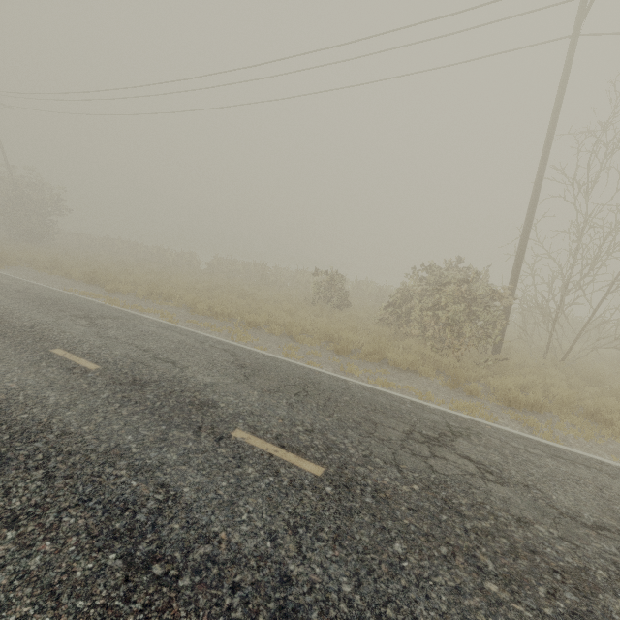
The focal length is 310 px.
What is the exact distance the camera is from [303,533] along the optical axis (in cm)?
325

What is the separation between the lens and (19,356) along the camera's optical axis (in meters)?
6.29

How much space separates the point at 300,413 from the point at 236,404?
117 centimetres

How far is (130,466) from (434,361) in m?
8.96

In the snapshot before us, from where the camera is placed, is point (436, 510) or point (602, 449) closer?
point (436, 510)

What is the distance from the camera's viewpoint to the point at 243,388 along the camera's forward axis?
624 cm

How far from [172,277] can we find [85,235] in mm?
26229

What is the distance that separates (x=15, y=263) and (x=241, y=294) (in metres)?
13.0

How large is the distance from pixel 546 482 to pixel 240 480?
14.9ft

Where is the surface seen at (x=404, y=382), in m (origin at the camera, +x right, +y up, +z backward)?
(2.59, -1.98, -8.52)

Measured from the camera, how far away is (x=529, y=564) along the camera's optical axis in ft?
10.6

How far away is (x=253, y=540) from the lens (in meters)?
3.11

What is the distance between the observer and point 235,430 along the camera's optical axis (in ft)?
15.8

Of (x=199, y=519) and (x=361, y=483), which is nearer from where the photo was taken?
(x=199, y=519)

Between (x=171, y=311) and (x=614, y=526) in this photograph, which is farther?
(x=171, y=311)

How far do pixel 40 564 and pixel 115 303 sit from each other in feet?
34.7

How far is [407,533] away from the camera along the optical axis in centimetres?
342

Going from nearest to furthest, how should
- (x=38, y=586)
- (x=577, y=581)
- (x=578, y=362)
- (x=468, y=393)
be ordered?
1. (x=38, y=586)
2. (x=577, y=581)
3. (x=468, y=393)
4. (x=578, y=362)

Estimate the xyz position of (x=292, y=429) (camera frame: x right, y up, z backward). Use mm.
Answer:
(-293, -1955, -5066)

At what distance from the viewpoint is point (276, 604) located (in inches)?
102

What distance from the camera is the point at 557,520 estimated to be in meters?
3.92

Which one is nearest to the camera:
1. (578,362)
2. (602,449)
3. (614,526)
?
(614,526)
